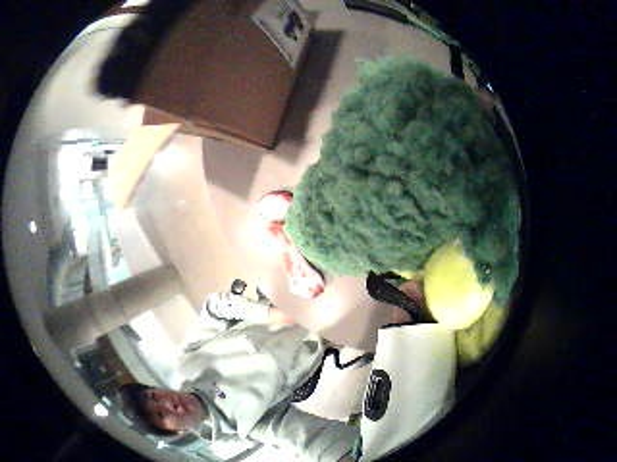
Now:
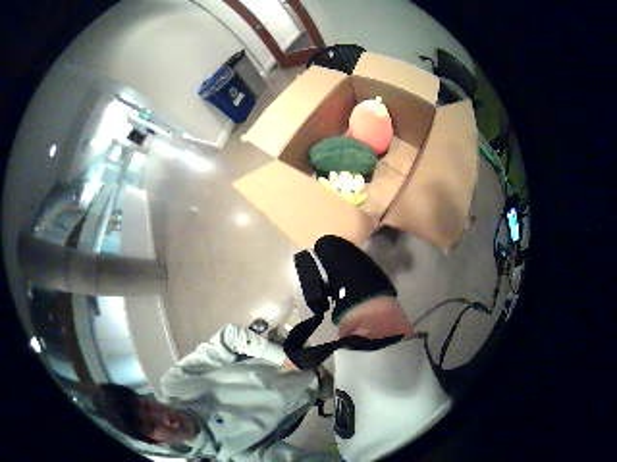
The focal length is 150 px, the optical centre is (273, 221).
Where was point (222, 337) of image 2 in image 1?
[208, 307]
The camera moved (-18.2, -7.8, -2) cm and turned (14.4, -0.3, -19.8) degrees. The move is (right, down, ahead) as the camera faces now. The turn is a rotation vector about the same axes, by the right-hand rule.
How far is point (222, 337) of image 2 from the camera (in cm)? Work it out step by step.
In image 1: (208, 307)
Lens distortion: too large to triangulate
Estimated depth ≈ 43.8 cm
